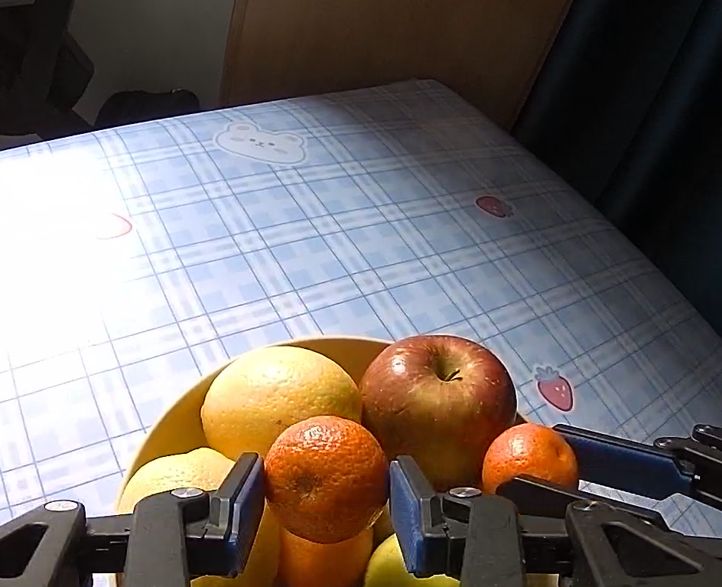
[request] Report the depth value at the tangerine at (326, 475).
a. 80.3 cm b. 43.5 cm c. 23.6 cm d. 12.8 cm
[reply] d
[request] If you measured straight from the checked tablecloth at (30, 303) to the tangerine at (326, 475) with a ruler, what would you get?
a. 19.0 cm b. 37.8 cm
[reply] a
[request] Please tell me the depth of the checked tablecloth at (30, 303) as seen from the camera.
a. 71.4 cm b. 23.9 cm c. 41.3 cm
[reply] b
[request] Quick one: the yellow citrus at (277, 398) or the surface at (240, 221), which is farther out from the camera?
a. the yellow citrus at (277, 398) b. the surface at (240, 221)
[reply] b
[request] I'm trying to tell which is farther from the camera, the red apple at (438, 398) or the surface at (658, 18).
a. the red apple at (438, 398) b. the surface at (658, 18)
[reply] b
[request] The yellow bowl at (154, 440) vs the surface at (26, 319): is the first one farther from the camera?
a. Yes b. No
[reply] b
